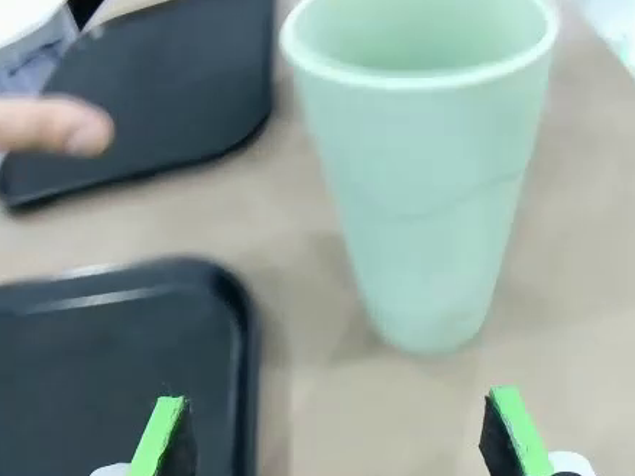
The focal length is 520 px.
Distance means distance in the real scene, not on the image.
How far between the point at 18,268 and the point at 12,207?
0.261 ft

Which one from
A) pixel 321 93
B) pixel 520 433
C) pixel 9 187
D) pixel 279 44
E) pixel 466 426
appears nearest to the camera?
pixel 520 433

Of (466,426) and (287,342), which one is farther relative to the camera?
(287,342)

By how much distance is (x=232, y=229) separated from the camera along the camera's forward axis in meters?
0.330

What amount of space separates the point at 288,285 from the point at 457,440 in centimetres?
12.6

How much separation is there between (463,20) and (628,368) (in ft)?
0.593

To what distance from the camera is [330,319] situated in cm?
27.3

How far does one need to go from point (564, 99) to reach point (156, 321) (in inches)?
12.97

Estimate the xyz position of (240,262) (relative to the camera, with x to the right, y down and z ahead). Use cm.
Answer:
(-4.6, 1.4, 31.0)

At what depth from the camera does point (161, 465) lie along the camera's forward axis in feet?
0.346

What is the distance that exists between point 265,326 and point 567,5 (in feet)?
1.481

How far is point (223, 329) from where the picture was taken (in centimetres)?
27.7

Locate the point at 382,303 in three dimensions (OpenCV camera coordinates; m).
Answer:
(0.028, 0.028, 0.227)

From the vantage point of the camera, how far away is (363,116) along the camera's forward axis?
13.9 cm

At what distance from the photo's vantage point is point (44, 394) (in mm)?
268

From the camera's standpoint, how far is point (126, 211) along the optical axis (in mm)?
362

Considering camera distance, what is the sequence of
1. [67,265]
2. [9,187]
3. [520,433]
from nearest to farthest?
1. [520,433]
2. [67,265]
3. [9,187]

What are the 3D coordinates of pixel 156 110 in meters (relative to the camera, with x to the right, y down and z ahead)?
(-0.142, -0.113, 0.440)

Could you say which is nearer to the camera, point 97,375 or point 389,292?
point 389,292

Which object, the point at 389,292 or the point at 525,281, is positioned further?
the point at 525,281

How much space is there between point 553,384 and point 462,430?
50mm

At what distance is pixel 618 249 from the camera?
0.267 metres

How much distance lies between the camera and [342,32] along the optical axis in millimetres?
188
